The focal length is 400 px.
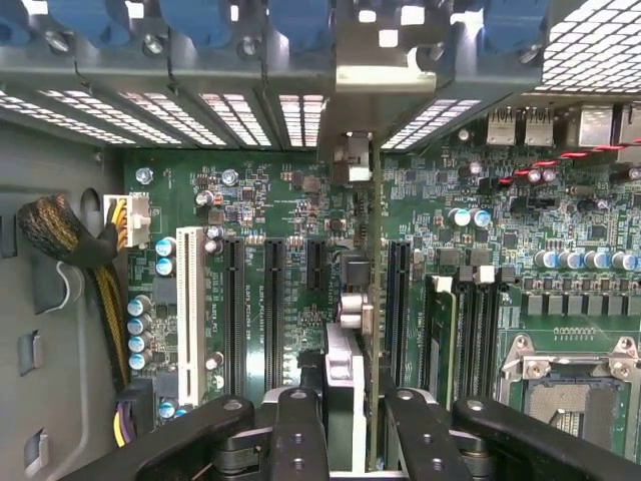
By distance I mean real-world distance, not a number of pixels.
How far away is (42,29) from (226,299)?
137 mm

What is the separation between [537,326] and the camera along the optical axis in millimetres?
204

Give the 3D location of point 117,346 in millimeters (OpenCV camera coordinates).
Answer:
(-99, 49, 192)

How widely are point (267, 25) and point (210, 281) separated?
13.9 cm

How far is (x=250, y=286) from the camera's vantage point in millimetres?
198

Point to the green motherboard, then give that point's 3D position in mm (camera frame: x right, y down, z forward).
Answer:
(290, 200), at (-14, -22, 196)

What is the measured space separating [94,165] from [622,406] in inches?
11.55

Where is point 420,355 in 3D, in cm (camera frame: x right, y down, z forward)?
(5.2, 5.7, 20.4)

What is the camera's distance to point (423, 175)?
19.6cm

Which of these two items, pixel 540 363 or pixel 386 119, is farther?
pixel 540 363

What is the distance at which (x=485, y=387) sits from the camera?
8.06 inches

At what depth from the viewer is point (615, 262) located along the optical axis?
20.0 centimetres

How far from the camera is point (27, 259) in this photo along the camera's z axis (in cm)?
13.8

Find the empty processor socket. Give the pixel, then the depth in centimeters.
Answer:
(566, 386), 20.5 centimeters

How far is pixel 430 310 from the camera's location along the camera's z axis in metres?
0.194

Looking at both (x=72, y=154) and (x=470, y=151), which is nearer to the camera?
(x=72, y=154)

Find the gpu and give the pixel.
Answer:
(373, 301)

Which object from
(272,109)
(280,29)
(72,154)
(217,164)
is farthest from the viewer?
(217,164)

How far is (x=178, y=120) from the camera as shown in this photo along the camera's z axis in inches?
5.11

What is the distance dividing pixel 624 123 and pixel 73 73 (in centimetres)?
20.3
